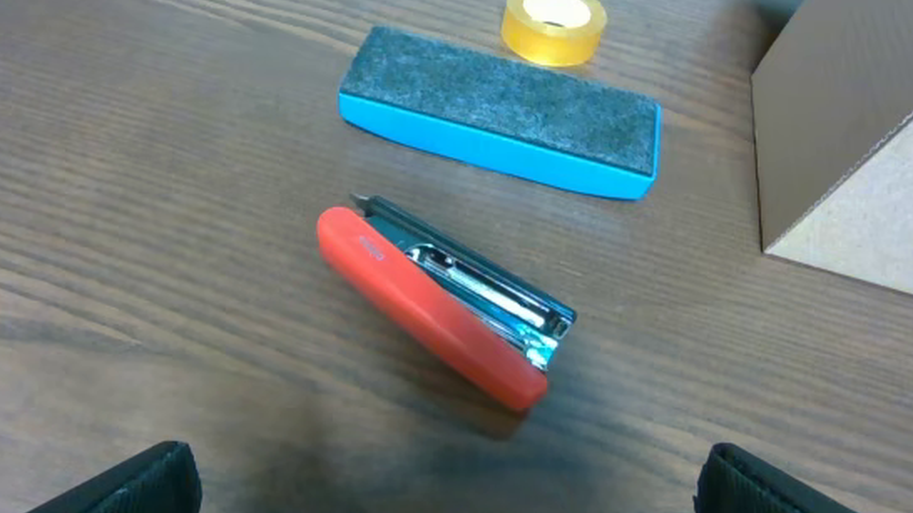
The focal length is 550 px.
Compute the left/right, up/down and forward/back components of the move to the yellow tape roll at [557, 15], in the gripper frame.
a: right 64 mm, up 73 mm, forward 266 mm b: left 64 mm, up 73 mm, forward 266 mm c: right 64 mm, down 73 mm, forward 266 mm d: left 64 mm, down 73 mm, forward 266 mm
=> a
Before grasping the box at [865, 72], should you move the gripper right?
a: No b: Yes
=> b
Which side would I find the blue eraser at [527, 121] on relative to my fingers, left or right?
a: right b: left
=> a
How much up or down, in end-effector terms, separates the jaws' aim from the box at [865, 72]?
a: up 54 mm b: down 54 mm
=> a
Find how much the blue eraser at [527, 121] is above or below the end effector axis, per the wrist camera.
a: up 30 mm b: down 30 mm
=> a
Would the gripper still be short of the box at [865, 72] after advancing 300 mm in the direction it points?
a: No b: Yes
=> a
